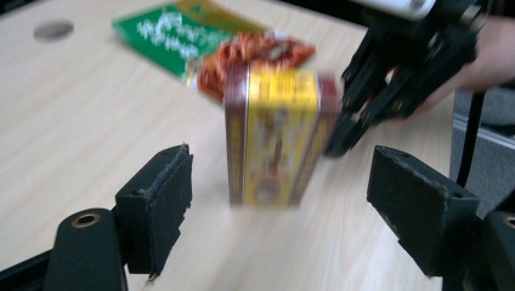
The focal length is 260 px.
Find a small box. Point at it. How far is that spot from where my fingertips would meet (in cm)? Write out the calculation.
Where the fingertips would meet: at (280, 163), depth ≈ 11.4 cm
Small box: at (281, 103), depth ≈ 13.1 cm
Ahead = object depth - fingertip depth = 13.1 - 11.4 = 1.7 cm
Right of the fingertips ≈ 0.2 cm
Down from the fingertips ≈ -2.8 cm
Total distance = √(ahead² + right² + down²) = √(1.7² + 0.2² + (-2.8)²) = 3.3 cm
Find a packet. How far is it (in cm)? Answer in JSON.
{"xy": [196, 39], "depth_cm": 35.4}
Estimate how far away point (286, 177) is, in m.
0.184
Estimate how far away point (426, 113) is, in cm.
30.4
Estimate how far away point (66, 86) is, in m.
0.299
